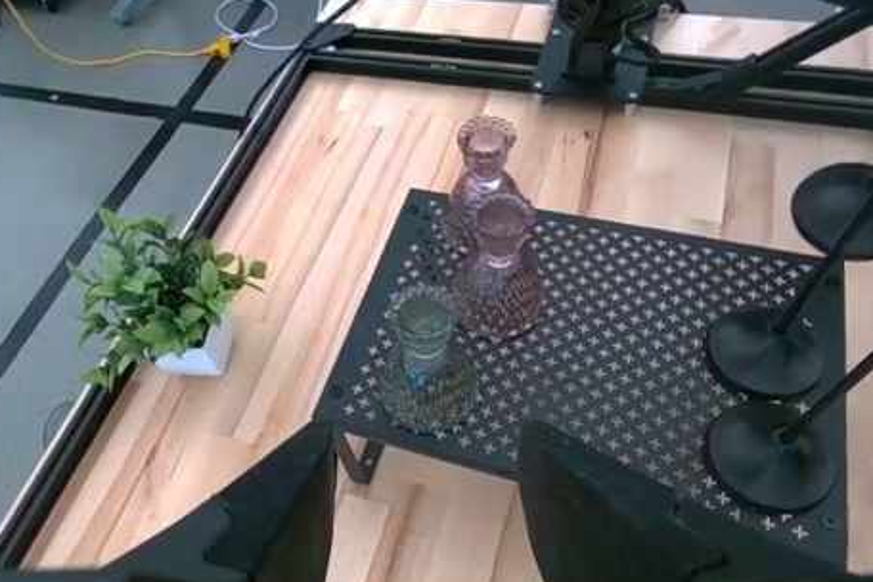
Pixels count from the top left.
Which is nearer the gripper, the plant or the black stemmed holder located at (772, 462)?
The black stemmed holder.

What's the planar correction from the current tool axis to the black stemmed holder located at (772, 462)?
Right: 21.9 cm / down: 13.0 cm.

